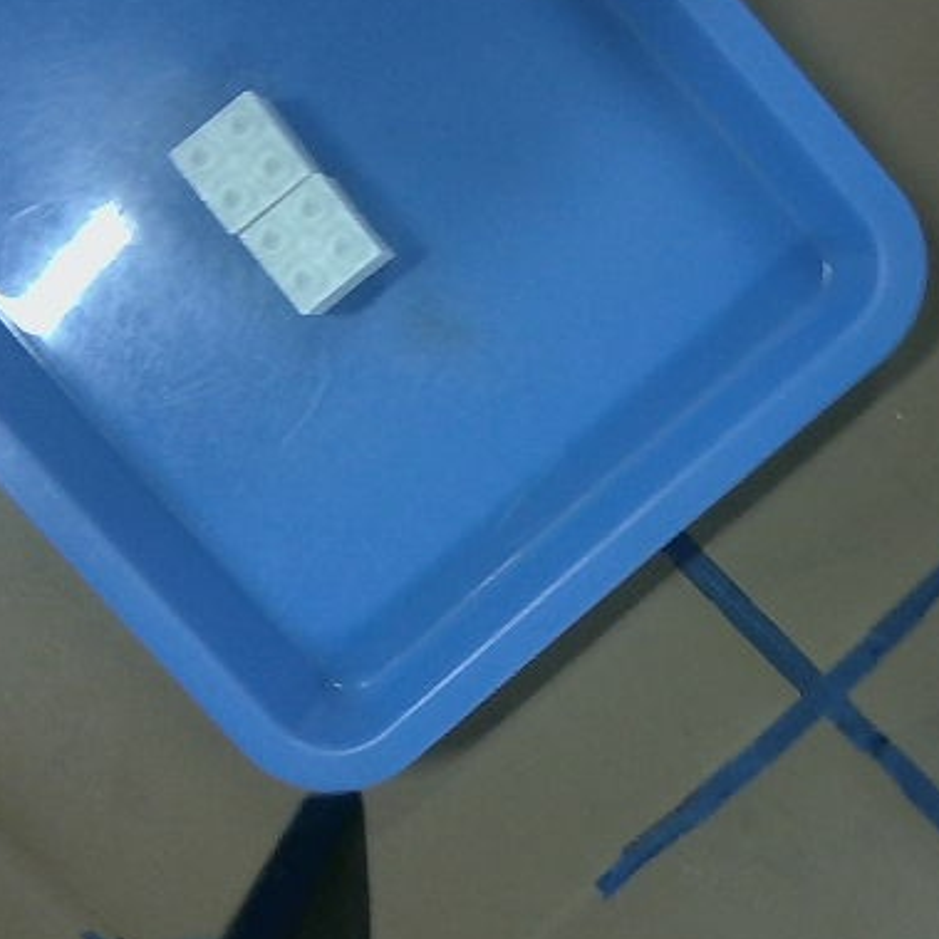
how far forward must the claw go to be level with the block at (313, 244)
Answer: 0.205 metres
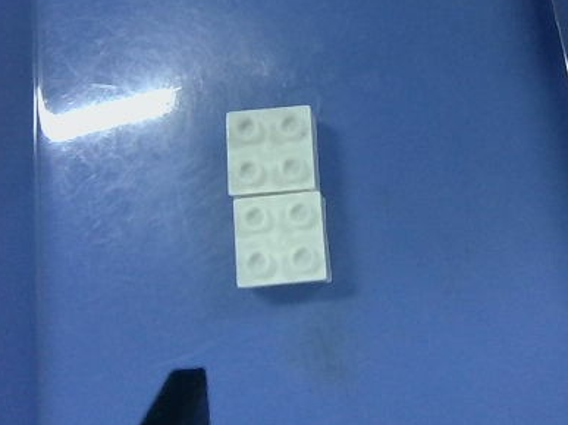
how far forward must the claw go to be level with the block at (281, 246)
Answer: 0.081 metres
